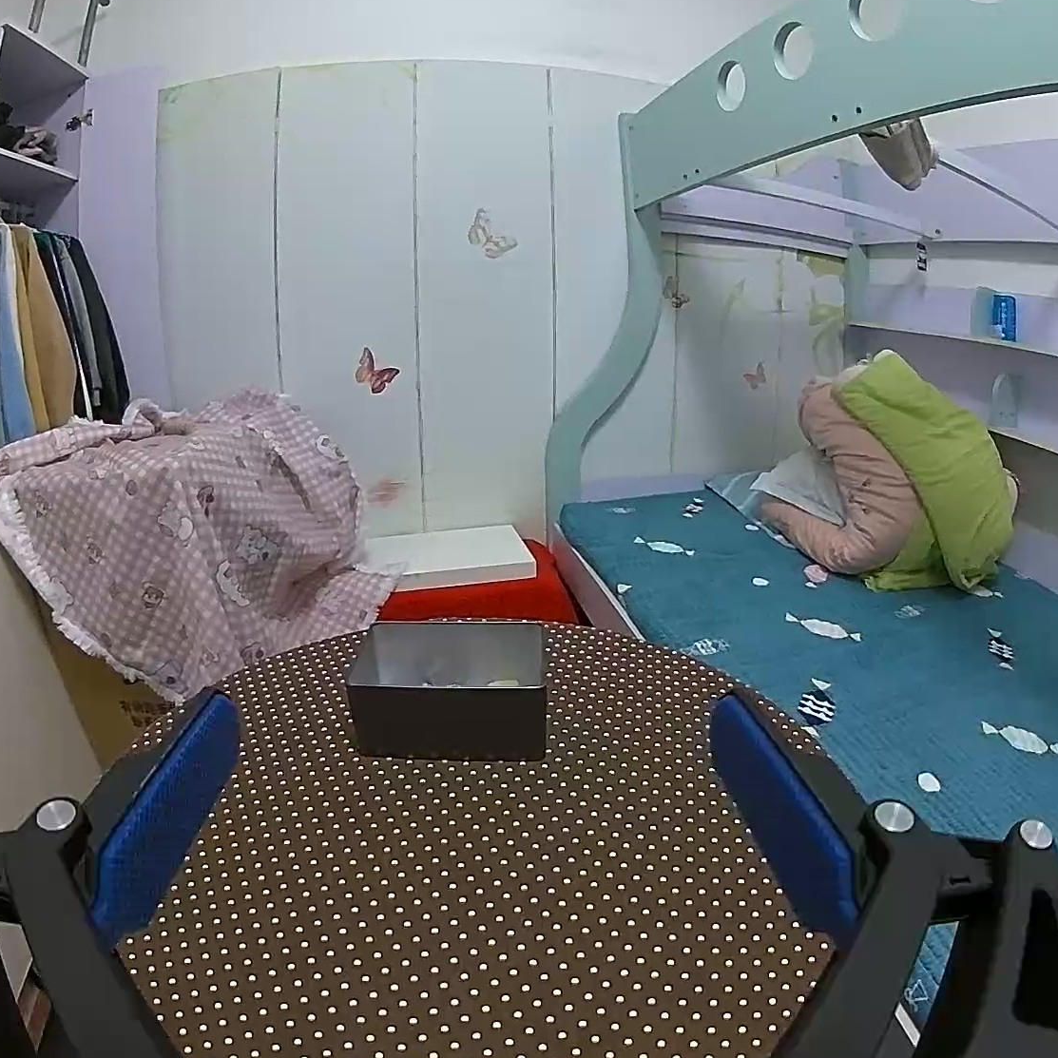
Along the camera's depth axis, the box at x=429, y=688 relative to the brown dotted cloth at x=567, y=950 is farther.
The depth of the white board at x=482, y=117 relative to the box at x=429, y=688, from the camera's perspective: farther.
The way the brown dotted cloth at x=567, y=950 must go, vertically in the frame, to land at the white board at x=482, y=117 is up.
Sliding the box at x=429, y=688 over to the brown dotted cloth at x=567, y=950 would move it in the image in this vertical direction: down.
